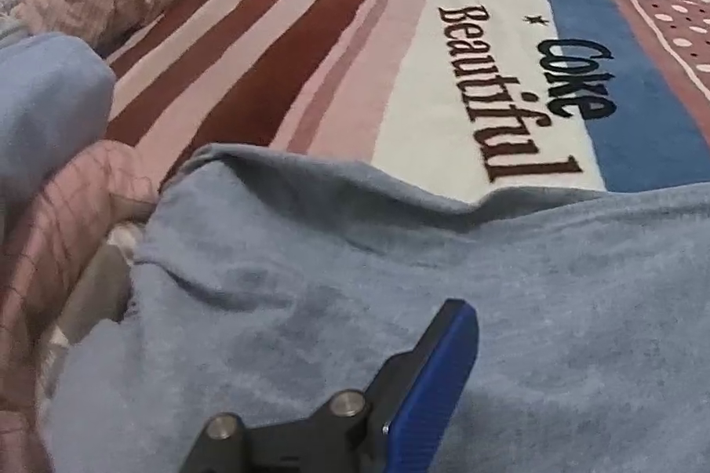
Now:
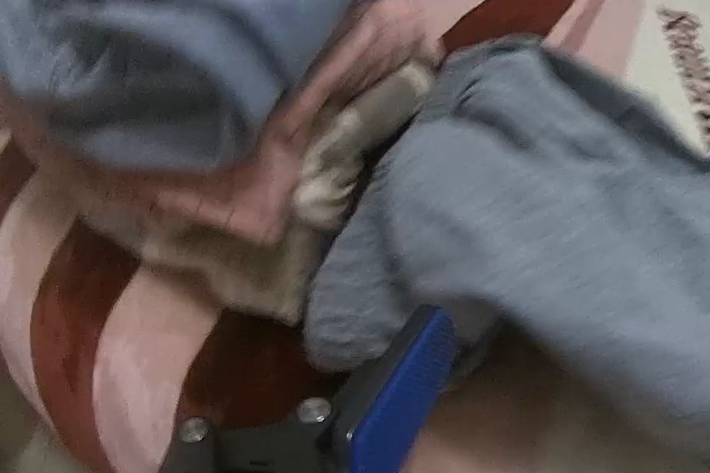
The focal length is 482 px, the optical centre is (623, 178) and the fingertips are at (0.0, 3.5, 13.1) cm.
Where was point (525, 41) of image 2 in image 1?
[208, 151]
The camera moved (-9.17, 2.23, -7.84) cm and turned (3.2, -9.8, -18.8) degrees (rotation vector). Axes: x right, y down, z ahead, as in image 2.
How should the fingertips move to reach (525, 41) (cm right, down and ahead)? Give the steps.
In image 1: (208, 151)
Lens distortion: too large to triangulate
Depth by eye ≈ 27.2 cm
Right of the camera ≈ -5.8 cm
Down from the camera ≈ -8.0 cm
Offset = (right, down, depth) - fingertips = (-5.8, -8.0, 27.2) - (0.0, 3.5, 13.1) = (-5.8, -11.5, 14.1) cm
Is that point where the fingertips would close? no
